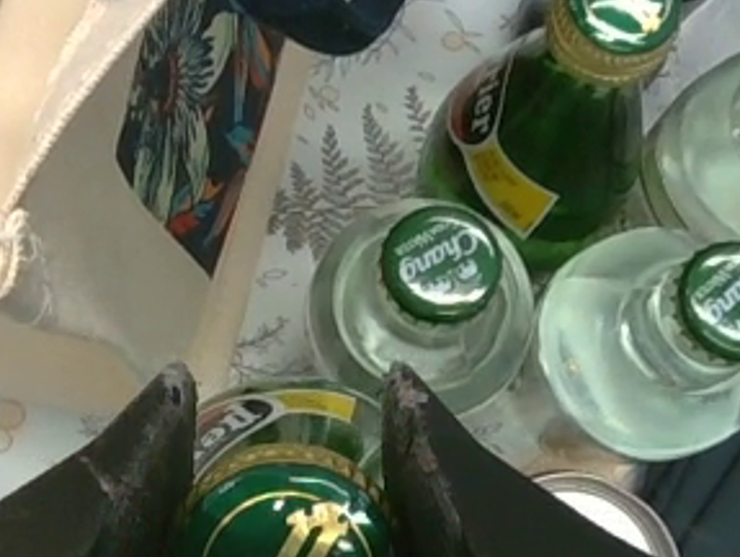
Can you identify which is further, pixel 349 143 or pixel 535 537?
pixel 349 143

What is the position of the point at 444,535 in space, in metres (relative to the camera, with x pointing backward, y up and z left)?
(-0.090, -0.022, -0.006)

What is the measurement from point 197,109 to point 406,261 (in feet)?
0.334

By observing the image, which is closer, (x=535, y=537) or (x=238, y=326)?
(x=535, y=537)

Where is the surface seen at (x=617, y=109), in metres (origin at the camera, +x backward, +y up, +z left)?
(-0.259, 0.043, -0.062)

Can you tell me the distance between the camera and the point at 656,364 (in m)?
0.259

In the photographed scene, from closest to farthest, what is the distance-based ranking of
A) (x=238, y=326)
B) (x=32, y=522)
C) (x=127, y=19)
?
1. (x=32, y=522)
2. (x=127, y=19)
3. (x=238, y=326)

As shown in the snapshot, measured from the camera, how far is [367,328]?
26.4cm

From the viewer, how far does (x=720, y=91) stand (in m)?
0.289

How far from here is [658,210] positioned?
1.033 ft

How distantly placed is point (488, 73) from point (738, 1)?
0.365 feet

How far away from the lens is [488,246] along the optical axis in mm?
232

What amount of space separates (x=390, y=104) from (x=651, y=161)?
129 mm

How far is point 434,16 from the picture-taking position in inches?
16.53

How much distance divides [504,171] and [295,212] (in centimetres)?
13.4

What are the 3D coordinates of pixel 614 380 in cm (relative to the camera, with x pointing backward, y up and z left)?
(-27.4, -2.7, -6.4)

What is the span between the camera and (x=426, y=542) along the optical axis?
84 millimetres

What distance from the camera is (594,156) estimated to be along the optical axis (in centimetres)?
27.6

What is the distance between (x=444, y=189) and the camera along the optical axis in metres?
0.315

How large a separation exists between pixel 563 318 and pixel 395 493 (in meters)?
0.196

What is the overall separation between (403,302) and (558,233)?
0.300 ft

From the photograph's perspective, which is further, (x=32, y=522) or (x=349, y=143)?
(x=349, y=143)

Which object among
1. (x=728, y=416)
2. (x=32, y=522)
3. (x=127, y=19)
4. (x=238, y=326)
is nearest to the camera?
(x=32, y=522)
